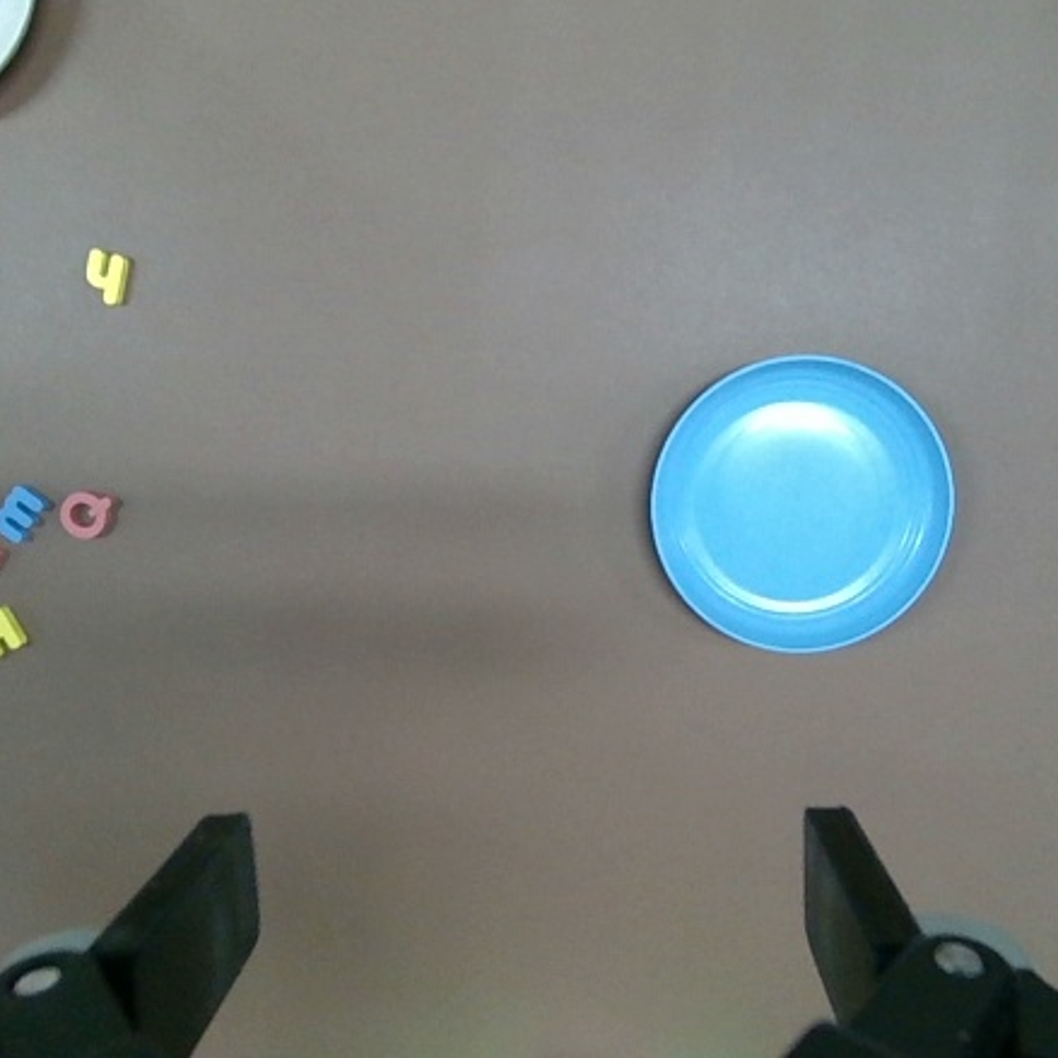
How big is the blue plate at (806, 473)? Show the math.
True size ≈ 19.6 cm
Edges: (651, 504), (953, 504)
Size in pixels = 953 - 651 = 302 px
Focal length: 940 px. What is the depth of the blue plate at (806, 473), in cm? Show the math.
Distance from the camera = focal length · true size / size in pixels = 940 · 19.6 / 302 = 61.0 cm
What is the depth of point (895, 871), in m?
0.66
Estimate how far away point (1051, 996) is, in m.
0.11
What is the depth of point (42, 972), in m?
0.10
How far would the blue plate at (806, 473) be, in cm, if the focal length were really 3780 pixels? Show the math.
Distance from the camera = focal length · true size / size in pixels = 3780 · 19.6 / 302 = 245.3 cm
